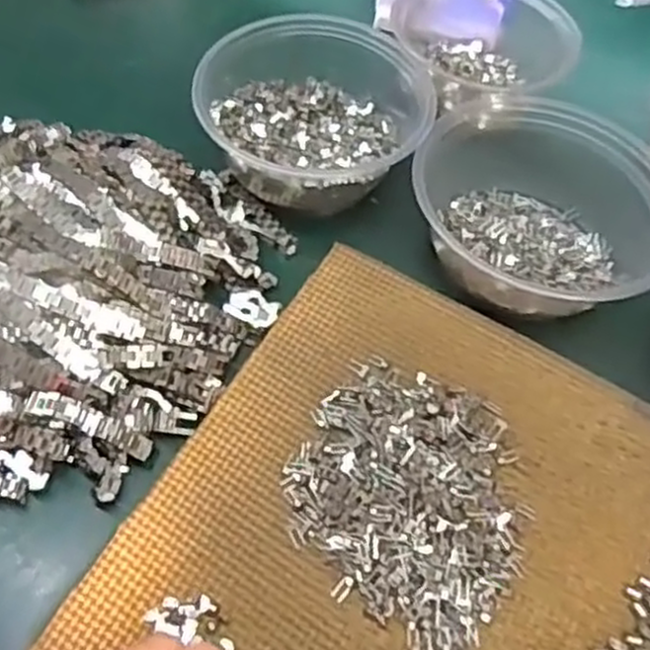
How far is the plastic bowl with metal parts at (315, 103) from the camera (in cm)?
45.7
